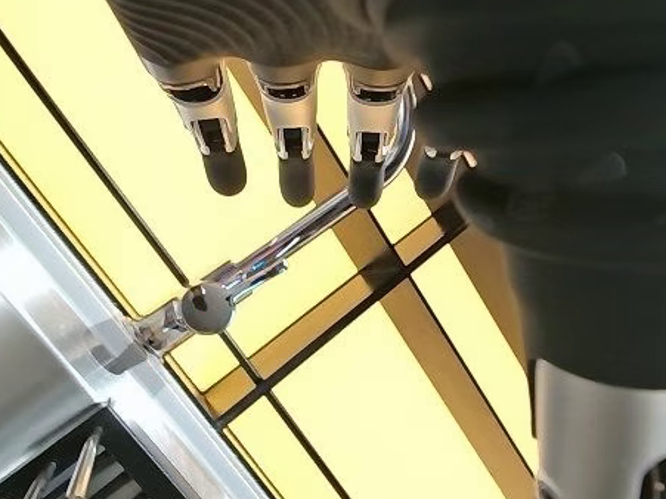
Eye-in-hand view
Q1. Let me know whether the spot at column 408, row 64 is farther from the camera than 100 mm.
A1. no

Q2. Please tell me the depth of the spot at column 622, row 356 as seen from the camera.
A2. 54 mm

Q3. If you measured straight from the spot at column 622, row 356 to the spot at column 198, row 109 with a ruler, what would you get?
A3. 117 mm

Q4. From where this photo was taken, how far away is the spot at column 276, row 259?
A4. 433 mm

